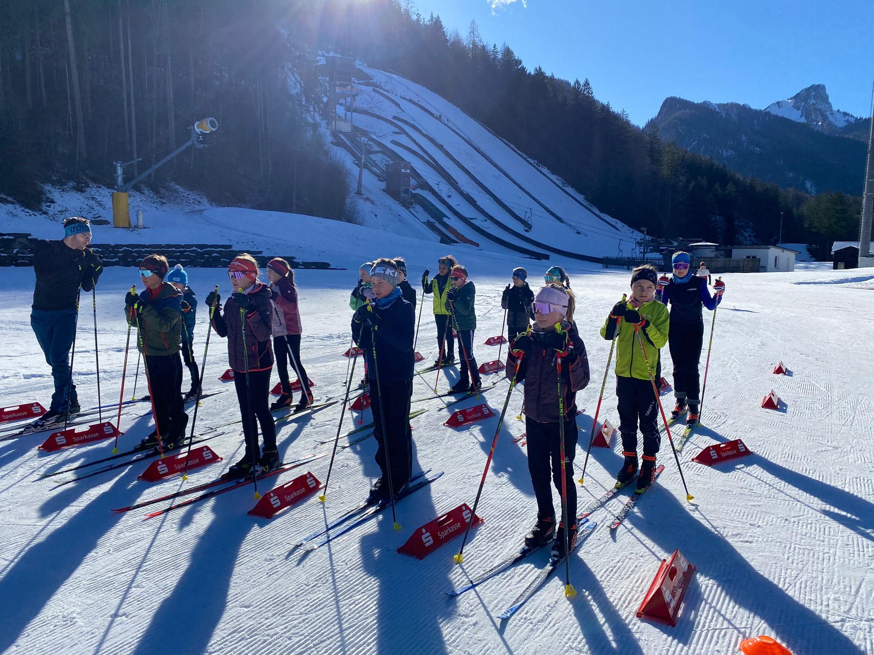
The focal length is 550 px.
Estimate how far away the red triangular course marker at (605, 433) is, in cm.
539.5
